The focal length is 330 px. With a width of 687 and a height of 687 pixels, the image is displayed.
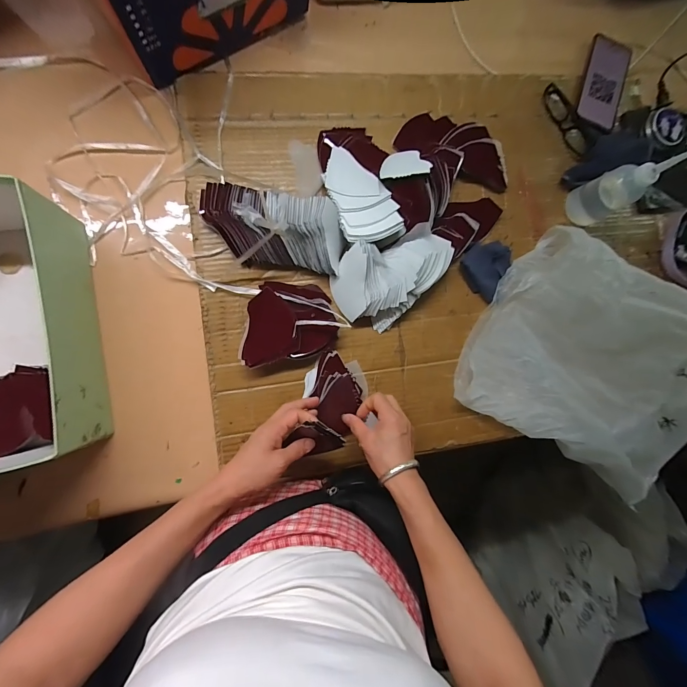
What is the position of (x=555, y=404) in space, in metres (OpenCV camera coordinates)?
(0.332, 0.095, 0.521)

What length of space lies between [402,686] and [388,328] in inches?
15.47

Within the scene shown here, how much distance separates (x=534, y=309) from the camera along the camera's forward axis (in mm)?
526

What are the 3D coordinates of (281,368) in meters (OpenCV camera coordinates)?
(-0.091, 0.037, 0.489)

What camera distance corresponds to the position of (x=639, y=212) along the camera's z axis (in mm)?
612

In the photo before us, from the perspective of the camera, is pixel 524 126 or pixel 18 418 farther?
pixel 524 126

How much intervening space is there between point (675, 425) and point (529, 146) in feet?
1.813

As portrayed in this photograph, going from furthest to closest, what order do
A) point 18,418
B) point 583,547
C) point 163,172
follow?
point 583,547
point 163,172
point 18,418

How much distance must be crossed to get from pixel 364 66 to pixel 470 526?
1.403m

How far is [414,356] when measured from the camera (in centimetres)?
52.7

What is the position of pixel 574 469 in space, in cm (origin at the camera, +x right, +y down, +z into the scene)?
(89.0, 48.8, 128.2)

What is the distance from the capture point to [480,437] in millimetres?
534

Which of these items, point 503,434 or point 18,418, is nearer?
point 18,418

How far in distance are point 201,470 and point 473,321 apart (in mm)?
471

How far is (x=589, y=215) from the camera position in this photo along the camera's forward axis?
1.845 feet

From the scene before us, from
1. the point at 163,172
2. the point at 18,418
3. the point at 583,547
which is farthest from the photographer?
the point at 583,547

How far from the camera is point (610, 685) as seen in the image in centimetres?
136.4

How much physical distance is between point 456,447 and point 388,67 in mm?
630

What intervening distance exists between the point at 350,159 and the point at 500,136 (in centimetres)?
27.5

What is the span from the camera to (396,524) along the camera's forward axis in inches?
15.92

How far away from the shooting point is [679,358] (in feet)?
1.821

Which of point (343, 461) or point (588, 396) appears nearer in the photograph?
point (343, 461)

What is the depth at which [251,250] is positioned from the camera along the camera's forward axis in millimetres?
443
